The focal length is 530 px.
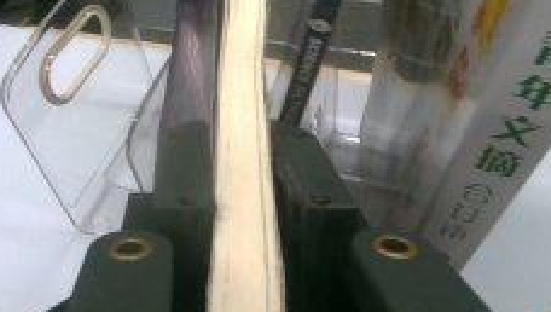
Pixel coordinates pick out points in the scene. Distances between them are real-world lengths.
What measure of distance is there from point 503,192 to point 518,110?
2.9cm

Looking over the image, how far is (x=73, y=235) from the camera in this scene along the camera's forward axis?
1.235ft

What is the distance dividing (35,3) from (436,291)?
1.775 m

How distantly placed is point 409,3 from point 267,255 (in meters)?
0.209

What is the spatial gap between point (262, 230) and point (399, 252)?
0.019 meters

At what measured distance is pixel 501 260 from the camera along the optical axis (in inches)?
13.89

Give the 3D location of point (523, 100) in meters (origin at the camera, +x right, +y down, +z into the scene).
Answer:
(0.052, -0.012, 0.122)

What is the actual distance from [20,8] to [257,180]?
69.11 inches

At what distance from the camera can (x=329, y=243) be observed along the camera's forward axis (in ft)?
0.261

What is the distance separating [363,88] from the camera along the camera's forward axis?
17.72 inches

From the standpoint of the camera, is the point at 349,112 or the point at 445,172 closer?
the point at 445,172

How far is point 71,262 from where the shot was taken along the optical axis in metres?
0.361

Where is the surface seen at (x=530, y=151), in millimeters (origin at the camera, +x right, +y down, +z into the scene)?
(58, -1, 132)

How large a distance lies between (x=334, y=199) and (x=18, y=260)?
354mm

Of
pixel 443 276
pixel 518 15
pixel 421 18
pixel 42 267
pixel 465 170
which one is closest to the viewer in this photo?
pixel 443 276

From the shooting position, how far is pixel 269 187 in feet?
0.281

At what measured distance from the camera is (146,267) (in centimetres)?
6.5

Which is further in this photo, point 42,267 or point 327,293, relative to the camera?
point 42,267

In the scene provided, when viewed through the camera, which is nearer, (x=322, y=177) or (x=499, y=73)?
(x=322, y=177)

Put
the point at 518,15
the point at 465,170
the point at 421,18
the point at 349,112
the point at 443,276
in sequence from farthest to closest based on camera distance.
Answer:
the point at 349,112, the point at 421,18, the point at 465,170, the point at 518,15, the point at 443,276

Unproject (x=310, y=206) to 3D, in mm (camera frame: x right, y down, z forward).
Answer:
(5, 7, 78)

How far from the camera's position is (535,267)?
350 millimetres

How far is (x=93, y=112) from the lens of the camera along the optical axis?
36.7 centimetres
